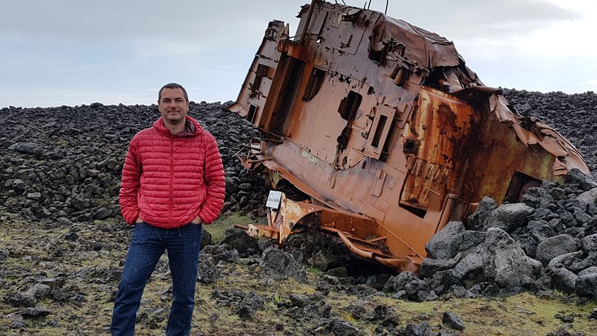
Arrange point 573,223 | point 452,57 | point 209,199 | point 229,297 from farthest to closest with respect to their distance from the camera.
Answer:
point 452,57, point 573,223, point 229,297, point 209,199

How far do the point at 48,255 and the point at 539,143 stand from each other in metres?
5.48

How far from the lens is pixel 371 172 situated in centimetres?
767

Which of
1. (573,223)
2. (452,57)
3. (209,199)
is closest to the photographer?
(209,199)

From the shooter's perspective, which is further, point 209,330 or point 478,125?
point 478,125

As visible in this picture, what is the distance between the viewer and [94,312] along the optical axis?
478cm

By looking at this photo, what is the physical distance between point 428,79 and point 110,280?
4.62m

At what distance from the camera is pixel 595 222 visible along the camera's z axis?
6.48 m

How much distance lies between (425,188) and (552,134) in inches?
69.3

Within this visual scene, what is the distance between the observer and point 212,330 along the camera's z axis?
4.54m

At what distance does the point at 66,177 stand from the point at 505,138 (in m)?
7.67

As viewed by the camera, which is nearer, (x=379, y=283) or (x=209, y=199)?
(x=209, y=199)

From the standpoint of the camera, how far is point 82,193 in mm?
10993

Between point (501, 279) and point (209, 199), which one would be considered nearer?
point (209, 199)

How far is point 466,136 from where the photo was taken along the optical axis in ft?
24.7

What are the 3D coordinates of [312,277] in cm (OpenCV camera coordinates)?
(14, 106, 635)

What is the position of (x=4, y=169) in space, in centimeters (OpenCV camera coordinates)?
(-523, 2, 1182)

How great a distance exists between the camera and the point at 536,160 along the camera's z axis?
755cm

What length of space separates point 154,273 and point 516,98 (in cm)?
1736

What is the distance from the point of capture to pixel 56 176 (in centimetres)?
1159

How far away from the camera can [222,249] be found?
7031 mm

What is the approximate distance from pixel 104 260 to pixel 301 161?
3.51 meters

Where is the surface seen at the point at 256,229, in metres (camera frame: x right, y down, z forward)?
(-0.46, 0.69, 7.29)
